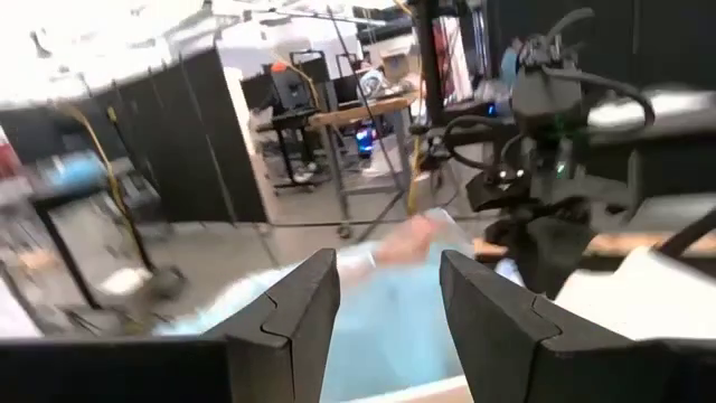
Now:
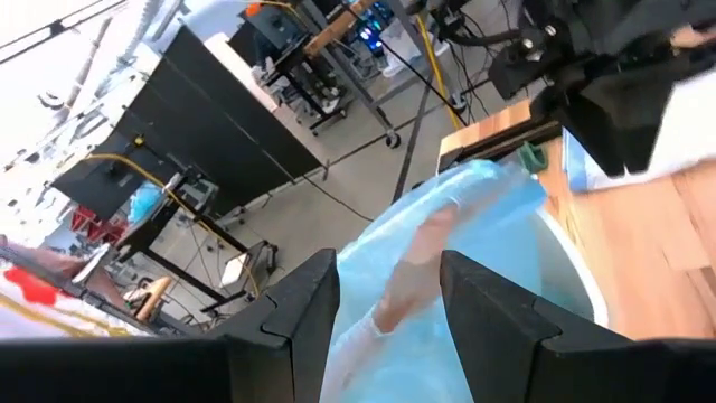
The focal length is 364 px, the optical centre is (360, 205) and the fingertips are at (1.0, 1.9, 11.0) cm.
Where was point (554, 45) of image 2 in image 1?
[519, 184]
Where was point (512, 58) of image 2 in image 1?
[490, 180]
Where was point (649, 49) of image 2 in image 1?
[579, 212]
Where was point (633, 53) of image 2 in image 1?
[568, 210]
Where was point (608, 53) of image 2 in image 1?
[551, 203]
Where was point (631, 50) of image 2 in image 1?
[568, 208]
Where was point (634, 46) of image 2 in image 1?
[571, 205]
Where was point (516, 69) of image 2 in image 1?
[489, 190]
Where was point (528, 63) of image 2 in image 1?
[498, 189]
